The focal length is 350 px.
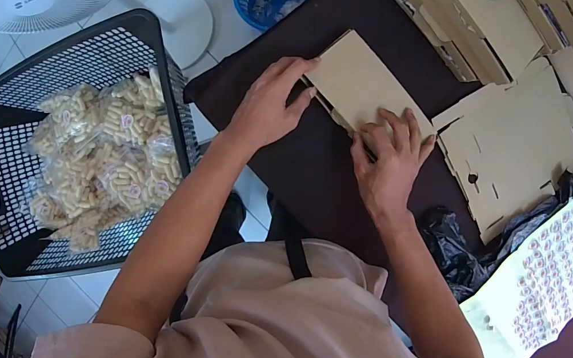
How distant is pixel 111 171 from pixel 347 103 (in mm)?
549

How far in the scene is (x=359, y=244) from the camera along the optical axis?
1.785 ft

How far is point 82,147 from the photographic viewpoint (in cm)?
71.0

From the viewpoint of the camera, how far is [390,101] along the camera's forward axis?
1.585 ft

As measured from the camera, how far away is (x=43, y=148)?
2.408ft

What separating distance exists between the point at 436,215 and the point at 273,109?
324 mm

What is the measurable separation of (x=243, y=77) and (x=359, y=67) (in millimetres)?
166

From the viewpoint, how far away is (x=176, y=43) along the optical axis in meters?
1.212

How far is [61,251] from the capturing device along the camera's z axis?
66.7 centimetres

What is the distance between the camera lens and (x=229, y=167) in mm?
407

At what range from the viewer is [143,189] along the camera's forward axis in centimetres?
72.2

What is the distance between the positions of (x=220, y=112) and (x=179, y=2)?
3.147 feet

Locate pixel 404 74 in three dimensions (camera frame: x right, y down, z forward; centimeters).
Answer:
(17.3, -15.7, 48.6)

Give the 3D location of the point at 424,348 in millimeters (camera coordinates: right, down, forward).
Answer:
(165, 204, 367)

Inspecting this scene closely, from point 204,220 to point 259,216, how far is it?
37.40 inches

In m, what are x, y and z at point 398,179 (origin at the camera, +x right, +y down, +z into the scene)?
(0.139, 0.000, 0.427)

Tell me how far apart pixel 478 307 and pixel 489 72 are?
1.409 feet

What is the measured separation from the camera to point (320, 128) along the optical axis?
54.2cm
